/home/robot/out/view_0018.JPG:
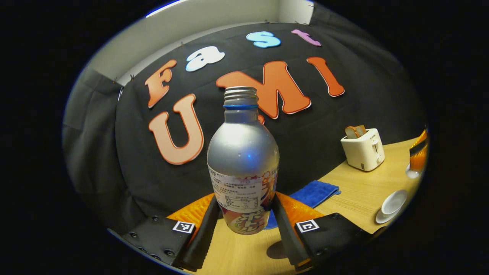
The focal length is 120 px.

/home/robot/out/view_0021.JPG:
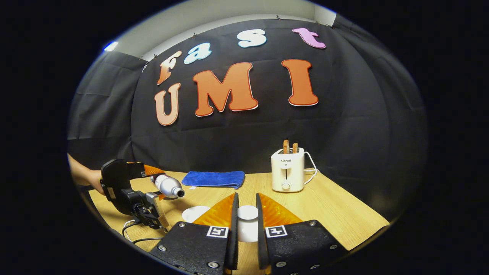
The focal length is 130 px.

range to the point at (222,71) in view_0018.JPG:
469 mm
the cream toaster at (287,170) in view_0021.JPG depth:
378 mm
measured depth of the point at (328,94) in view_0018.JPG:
432 mm
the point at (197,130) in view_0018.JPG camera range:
454 mm
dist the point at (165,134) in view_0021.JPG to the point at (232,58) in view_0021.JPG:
709 mm
